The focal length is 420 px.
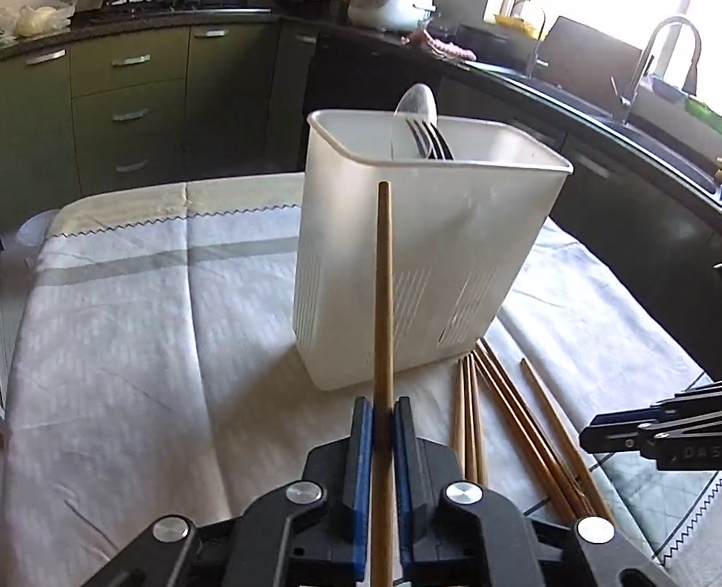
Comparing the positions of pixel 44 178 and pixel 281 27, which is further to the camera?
pixel 281 27

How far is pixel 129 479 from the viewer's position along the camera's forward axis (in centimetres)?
19.1

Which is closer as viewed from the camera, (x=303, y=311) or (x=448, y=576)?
(x=448, y=576)

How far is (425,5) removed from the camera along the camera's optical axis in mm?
1359

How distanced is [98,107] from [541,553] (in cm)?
171.3

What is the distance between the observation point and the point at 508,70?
48.01 inches

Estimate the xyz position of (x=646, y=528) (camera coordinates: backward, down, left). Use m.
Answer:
(-0.211, 0.162, -0.197)

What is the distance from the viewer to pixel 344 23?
1.393m

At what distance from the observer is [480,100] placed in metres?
0.989

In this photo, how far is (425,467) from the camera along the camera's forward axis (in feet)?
0.297

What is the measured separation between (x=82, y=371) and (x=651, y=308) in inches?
40.43

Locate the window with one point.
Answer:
(694, 14)

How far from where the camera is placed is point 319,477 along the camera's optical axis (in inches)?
3.47

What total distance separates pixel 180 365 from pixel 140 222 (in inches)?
7.24

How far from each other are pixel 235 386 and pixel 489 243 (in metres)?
0.176

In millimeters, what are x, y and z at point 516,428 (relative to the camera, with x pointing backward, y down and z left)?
(-263, 91, -105)

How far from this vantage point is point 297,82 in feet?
5.031

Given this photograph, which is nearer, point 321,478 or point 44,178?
point 321,478
